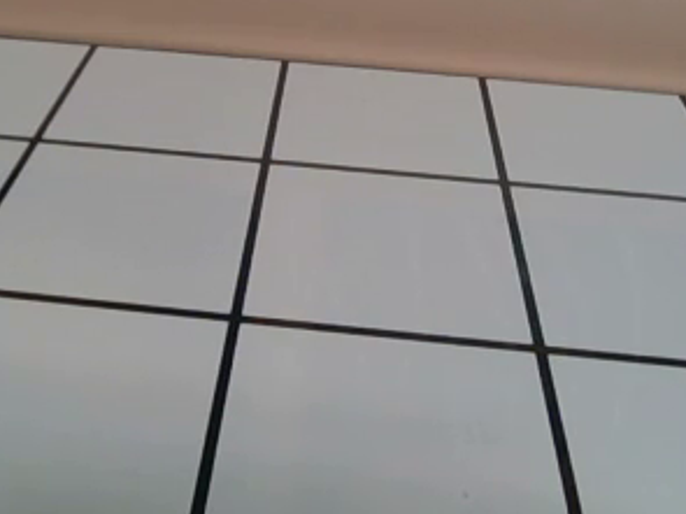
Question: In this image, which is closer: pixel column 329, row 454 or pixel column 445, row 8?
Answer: pixel column 329, row 454

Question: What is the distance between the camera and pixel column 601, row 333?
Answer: 31.9 cm

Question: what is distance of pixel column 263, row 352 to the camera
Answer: 29.7 cm

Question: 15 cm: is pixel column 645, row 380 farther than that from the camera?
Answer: yes

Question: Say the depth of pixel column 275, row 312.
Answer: 31.3 cm

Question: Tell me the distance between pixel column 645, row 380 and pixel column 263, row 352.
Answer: 12.1 cm

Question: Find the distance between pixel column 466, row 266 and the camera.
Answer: 34.2 cm

